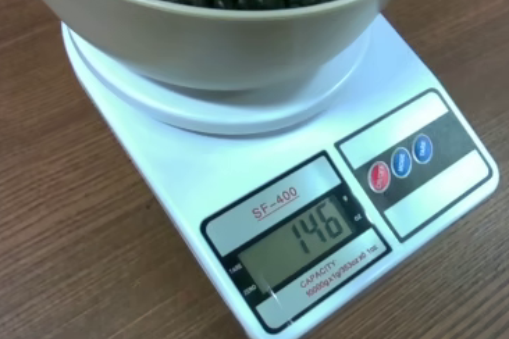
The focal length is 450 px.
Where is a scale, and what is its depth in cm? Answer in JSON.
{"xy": [312, 172], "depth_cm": 20.5}
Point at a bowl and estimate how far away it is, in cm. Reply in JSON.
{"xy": [200, 47], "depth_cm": 13.7}
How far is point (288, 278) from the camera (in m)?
0.19
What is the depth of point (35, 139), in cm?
20.9
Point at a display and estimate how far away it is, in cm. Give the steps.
Location: (302, 239)
Endpoints: (251, 274), (341, 213)
Size in pixels = √((341 − 251)² + (274 − 213)²) = 109 px
Real size ≈ 4.9 cm
Distance from the camera = focal length × real size / size in pixels = 450 × 4.9 / 109 = 20.2 cm
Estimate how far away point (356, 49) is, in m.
0.21
